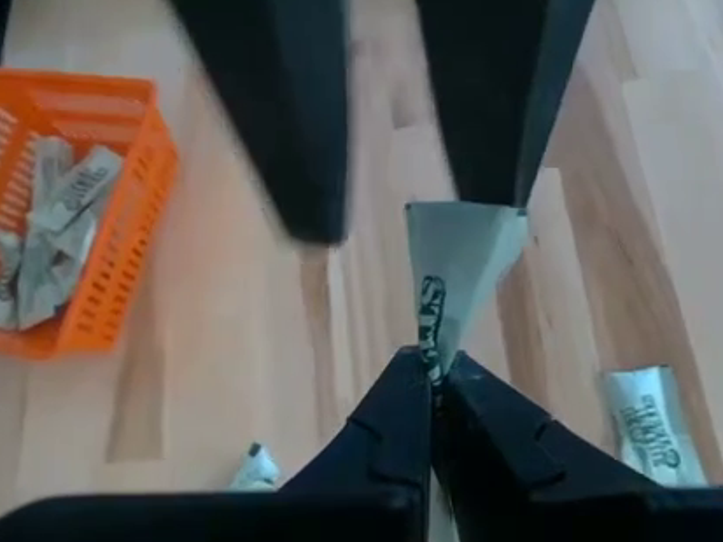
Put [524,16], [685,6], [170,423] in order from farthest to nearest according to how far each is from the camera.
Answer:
[685,6] > [170,423] > [524,16]

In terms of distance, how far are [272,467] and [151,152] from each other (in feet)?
0.590

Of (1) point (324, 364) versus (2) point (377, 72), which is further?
(2) point (377, 72)

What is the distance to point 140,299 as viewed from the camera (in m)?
0.328

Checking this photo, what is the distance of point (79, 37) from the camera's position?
40.9 cm

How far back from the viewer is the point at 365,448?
6.7 cm

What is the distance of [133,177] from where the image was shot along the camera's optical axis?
0.992 ft

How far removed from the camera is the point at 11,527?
36mm

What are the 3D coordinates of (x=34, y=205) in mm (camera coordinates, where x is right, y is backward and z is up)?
(-196, -346, 39)

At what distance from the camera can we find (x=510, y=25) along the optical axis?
82 mm

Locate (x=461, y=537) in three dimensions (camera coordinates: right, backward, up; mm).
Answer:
(15, -85, -40)

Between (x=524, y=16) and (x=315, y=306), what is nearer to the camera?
(x=524, y=16)

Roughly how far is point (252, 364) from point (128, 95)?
16.2 cm

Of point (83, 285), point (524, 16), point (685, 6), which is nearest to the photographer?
point (524, 16)

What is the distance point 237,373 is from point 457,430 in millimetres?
236

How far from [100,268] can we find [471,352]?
0.191 m

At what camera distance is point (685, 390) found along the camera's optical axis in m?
0.260

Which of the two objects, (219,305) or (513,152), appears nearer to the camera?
(513,152)

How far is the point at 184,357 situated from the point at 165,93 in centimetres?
18.0

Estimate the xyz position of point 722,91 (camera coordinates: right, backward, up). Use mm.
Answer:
(201, -306, 100)

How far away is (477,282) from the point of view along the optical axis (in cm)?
9.6

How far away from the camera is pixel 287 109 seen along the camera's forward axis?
0.208 ft

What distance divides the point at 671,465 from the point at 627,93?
20.1 cm
